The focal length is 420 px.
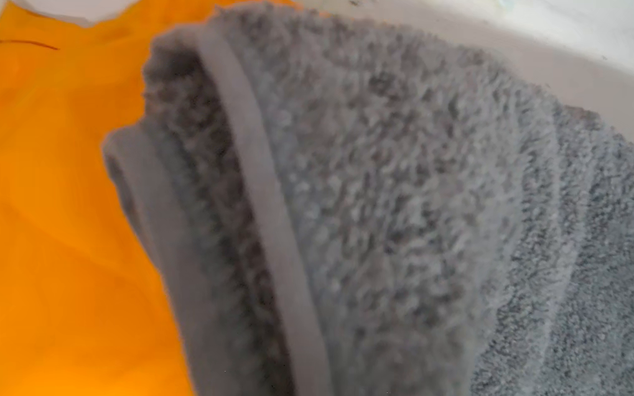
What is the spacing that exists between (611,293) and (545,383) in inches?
1.50

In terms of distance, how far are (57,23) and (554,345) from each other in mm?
315

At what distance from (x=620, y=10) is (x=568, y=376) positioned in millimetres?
384

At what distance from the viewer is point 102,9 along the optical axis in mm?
282

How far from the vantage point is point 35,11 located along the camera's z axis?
0.273 metres

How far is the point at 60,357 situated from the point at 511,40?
1.240 ft

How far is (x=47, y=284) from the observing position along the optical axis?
21.6 cm

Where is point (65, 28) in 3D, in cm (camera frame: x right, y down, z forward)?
(-15.8, -10.0, 27.3)

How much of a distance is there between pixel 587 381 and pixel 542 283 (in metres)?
0.045

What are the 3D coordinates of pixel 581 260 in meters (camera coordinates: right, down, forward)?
(0.089, 0.019, 0.136)

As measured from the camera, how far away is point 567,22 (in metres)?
0.362

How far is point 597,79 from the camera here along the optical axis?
36.2 cm

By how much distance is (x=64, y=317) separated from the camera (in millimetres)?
219

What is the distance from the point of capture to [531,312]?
125 mm

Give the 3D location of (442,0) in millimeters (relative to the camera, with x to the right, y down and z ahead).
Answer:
(104, -153, 338)

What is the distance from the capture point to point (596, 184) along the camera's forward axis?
0.133 m

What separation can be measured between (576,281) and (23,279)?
0.242 metres

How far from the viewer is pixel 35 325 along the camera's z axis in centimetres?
21.5
